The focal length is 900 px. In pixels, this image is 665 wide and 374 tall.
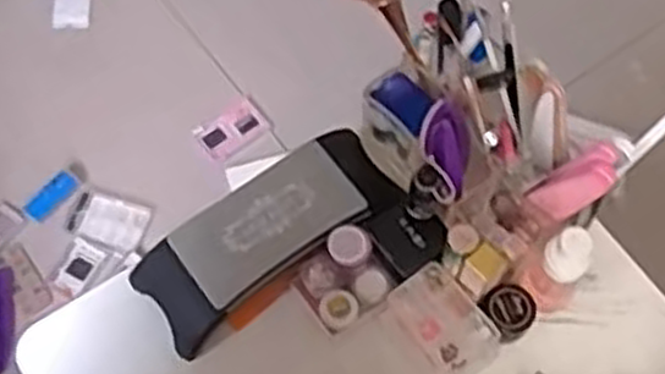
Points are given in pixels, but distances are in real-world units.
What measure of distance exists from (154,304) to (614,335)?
35.8 centimetres

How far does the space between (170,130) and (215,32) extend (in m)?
0.198

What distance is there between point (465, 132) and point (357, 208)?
3.88 inches

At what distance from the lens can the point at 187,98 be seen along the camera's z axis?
5.338 feet

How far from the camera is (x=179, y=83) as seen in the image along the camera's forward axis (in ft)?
5.369

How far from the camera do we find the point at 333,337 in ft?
2.272

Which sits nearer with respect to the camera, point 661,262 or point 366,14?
point 366,14

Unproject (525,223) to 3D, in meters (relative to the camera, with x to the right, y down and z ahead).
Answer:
(0.141, 0.026, 0.660)

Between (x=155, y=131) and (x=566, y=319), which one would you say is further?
(x=155, y=131)

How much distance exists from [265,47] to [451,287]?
3.294 feet

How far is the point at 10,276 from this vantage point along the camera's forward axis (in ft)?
4.859

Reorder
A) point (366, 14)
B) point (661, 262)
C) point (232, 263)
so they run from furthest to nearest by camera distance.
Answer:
point (661, 262) > point (366, 14) > point (232, 263)

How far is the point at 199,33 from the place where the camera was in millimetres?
1687

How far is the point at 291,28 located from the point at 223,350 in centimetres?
98.6

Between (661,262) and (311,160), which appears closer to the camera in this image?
(311,160)

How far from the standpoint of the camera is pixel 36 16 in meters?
1.683

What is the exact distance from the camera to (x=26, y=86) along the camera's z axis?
1.626 meters

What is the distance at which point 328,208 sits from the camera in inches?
26.77

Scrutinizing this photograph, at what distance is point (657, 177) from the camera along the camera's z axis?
1.837 meters

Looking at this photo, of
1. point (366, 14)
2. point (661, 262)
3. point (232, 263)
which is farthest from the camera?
point (661, 262)

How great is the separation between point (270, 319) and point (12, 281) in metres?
0.917

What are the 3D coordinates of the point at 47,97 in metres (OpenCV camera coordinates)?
(-0.508, -0.160, 1.614)

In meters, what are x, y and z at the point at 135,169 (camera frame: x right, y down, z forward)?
(-0.346, -0.031, 1.586)
